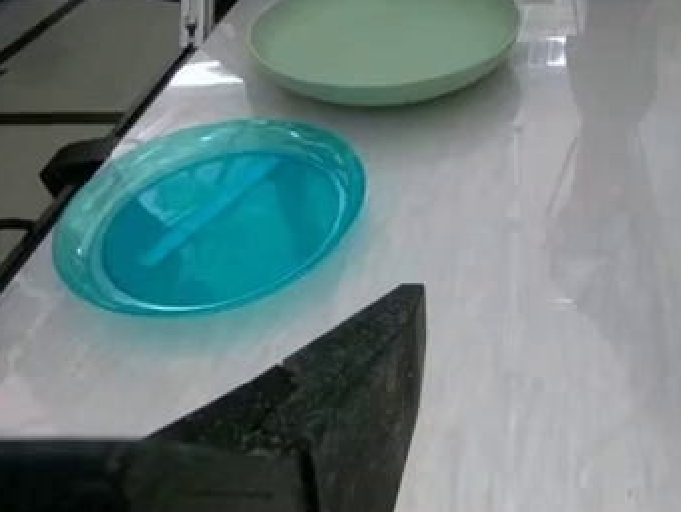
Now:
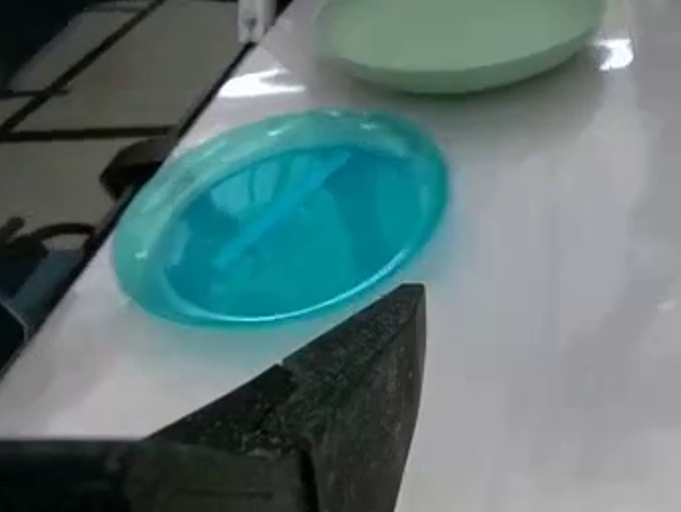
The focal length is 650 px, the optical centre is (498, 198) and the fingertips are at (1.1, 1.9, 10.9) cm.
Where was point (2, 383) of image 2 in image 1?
out of view
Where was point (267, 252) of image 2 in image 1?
[198, 248]
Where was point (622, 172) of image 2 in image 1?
[526, 181]
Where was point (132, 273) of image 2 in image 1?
[71, 266]
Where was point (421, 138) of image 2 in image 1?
[344, 147]
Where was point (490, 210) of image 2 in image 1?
[404, 213]
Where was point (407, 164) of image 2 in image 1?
[329, 170]
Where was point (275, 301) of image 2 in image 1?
[204, 292]
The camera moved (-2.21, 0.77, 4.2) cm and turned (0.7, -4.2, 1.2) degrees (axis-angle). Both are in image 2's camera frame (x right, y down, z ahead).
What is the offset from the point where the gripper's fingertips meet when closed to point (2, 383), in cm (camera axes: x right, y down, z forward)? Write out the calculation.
Match in image 1: out of view, so can't triangulate
Depth ~ 25.4 cm
Right of the camera ~ -19.7 cm
Down from the camera ~ 7.3 cm
From the fingertips = (right, down, depth) - fingertips = (-19.7, 7.3, 25.4) - (1.1, 1.9, 10.9) = (-20.8, 5.4, 14.5) cm
If I closed now, would that point be between the fingertips? no
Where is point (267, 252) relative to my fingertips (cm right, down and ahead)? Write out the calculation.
Match in image 1: (198, 248)
Lens distortion: small, but there's too little parallax to triangulate reliably
Depth ~ 29.9 cm
Right of the camera = (x - centre x) * depth / focal length = (267 - 498) * 29.9 / 650 = -10.6 cm
Down from the camera = (y - centre y) * depth / focal length = (252 - 198) * 29.9 / 650 = 2.5 cm
From the fingertips = (right, down, depth) - fingertips = (-10.6, 2.5, 29.9) - (1.1, 1.9, 10.9) = (-11.7, 0.6, 19.0) cm
If I closed now, would that point be between the fingertips? no
